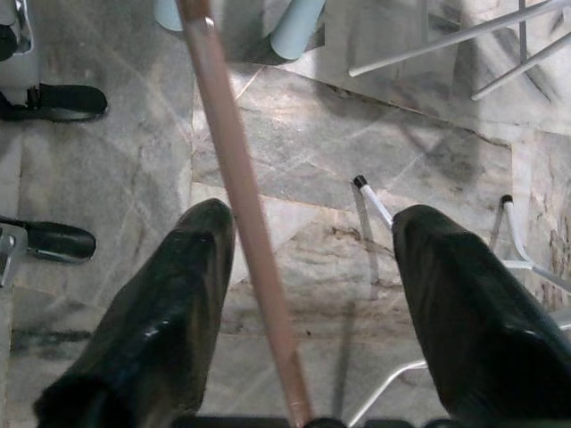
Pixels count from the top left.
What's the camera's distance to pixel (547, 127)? about 117.4 cm
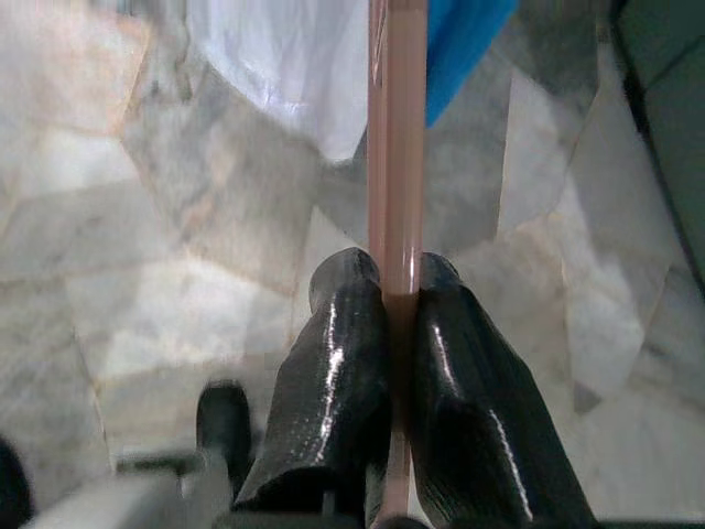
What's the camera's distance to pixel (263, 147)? about 73.9 cm
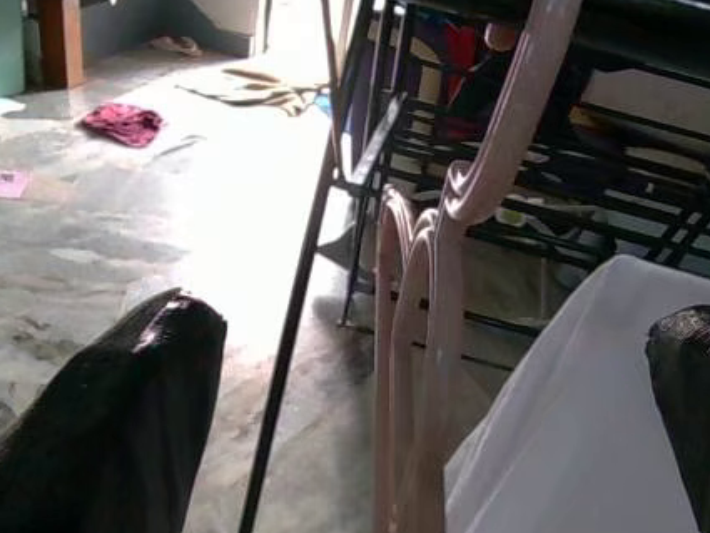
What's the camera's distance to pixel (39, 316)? about 133.7 cm
